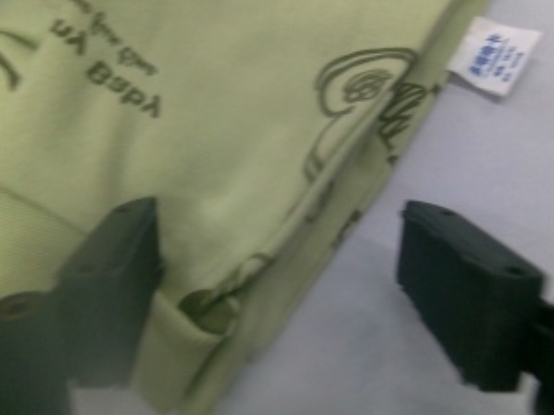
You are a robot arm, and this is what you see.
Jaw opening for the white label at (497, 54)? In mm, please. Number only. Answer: 21
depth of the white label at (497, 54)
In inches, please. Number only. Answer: 5.3
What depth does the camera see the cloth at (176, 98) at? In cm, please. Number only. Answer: 10.9
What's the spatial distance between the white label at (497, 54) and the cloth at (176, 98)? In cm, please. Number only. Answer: 11.0
